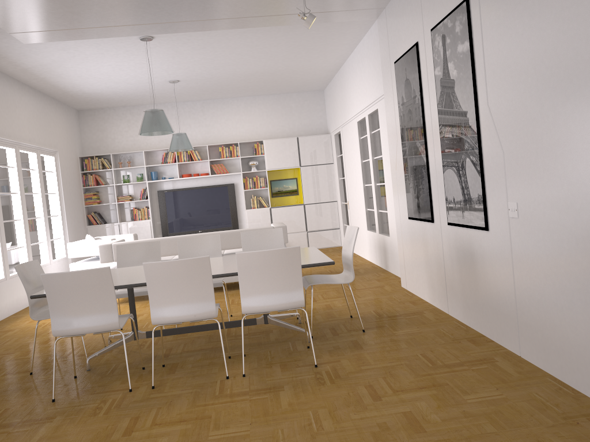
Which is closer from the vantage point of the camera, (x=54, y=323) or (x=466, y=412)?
(x=466, y=412)

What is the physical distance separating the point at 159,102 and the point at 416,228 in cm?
729

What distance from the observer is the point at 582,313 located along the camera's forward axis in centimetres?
288

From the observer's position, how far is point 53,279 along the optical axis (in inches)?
141

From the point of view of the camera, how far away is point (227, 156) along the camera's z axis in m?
11.0

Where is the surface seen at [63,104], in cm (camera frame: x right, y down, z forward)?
(-457, -209, 1006)

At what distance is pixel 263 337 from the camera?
475cm

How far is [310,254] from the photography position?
15.6 ft

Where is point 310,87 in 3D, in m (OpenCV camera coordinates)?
(0.34, -2.64, 10.96)

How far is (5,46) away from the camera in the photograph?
21.1 feet

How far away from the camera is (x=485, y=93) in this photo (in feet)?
12.3

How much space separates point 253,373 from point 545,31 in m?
2.99

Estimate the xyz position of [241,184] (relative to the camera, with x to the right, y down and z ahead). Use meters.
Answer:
(-1.18, -0.57, 11.28)

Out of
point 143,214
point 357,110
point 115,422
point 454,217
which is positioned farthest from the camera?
point 143,214

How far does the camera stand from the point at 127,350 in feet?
15.7

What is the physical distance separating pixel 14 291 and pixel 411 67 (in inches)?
241

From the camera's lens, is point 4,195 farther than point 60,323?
Yes

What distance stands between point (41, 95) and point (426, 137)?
7.13 m

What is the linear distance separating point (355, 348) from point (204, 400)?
1341 millimetres

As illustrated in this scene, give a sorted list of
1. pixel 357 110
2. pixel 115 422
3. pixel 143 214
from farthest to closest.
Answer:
pixel 143 214 → pixel 357 110 → pixel 115 422

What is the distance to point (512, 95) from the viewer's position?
3377 millimetres

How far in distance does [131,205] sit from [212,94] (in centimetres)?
297

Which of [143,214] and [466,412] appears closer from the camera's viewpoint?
[466,412]
